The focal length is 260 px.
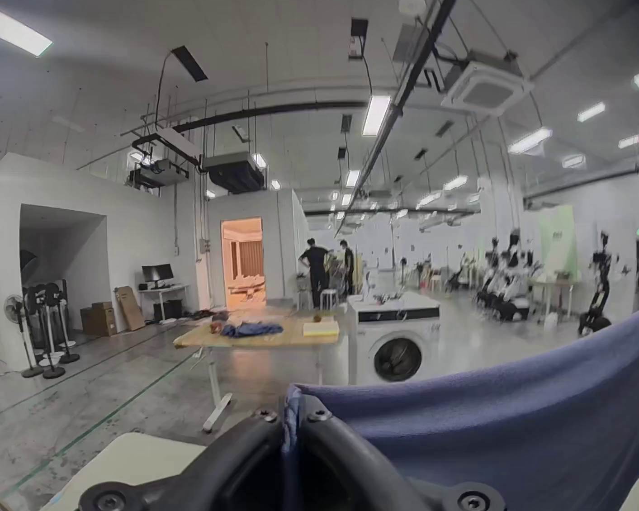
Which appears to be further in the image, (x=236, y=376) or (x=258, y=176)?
(x=258, y=176)

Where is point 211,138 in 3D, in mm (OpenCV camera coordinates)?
(-2847, -3315, 6244)

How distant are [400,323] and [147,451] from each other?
5.013ft

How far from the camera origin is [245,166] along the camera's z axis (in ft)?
17.002

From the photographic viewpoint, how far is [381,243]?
25.669 ft

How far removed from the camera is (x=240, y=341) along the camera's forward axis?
138.7 cm

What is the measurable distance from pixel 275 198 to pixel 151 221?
10.392ft

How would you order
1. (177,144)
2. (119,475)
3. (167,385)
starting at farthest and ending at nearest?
(177,144) > (167,385) > (119,475)

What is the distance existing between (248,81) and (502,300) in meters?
6.751

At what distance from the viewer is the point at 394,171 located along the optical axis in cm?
877.6

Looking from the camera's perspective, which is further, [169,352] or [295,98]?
[295,98]

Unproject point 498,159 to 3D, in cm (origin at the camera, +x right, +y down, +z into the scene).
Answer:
(500.5, -279.8, 583.8)

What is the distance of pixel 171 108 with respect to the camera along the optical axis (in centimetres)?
505.1

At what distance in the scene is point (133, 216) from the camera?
4553 mm

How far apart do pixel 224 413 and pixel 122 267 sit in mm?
4200

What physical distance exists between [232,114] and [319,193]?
500.8cm

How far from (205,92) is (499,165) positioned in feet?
25.159

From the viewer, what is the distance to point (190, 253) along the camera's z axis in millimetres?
5777

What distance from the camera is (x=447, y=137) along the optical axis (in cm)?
761.0

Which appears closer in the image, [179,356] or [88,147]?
[179,356]

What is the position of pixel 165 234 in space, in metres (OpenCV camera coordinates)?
(-3.820, -0.622, 5.645)

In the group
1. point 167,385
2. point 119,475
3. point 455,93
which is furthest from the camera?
point 455,93

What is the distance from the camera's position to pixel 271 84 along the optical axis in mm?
4965
